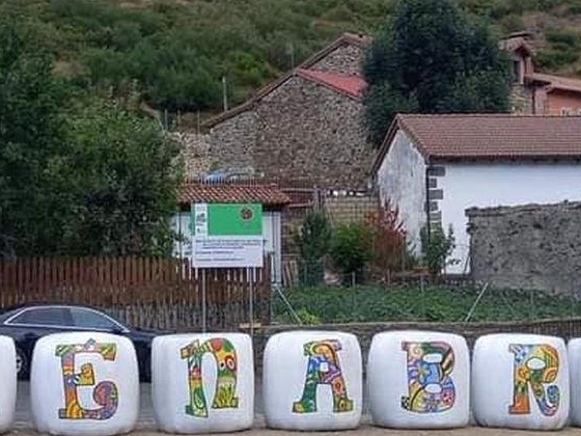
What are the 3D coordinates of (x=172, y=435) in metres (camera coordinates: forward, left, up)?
(15.74, 1.27, -2.34)

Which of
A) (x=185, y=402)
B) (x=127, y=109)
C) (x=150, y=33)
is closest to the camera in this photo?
(x=185, y=402)

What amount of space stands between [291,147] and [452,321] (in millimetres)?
24152

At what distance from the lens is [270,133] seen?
5371cm

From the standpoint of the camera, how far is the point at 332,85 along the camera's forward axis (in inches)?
2101

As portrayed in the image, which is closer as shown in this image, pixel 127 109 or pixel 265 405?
pixel 265 405

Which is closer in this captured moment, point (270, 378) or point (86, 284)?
point (270, 378)

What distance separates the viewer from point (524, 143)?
42020 mm

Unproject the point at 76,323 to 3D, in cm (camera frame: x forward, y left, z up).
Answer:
(2609, 382, -188)

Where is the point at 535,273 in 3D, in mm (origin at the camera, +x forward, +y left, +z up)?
(37522, -6273, -1420)

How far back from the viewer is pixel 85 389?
15414mm

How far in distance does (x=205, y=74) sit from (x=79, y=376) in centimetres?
5208

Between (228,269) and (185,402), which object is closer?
(185,402)

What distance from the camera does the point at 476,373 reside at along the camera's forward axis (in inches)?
659

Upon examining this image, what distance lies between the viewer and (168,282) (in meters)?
29.7

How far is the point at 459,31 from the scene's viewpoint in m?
52.0

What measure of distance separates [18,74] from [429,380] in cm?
1451

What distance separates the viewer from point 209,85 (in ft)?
217

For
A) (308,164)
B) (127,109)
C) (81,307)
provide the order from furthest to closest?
1. (308,164)
2. (127,109)
3. (81,307)

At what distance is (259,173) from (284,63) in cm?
2112

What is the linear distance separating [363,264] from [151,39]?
108 ft

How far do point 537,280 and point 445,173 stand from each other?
16.1 feet

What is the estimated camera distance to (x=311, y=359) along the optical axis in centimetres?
1588
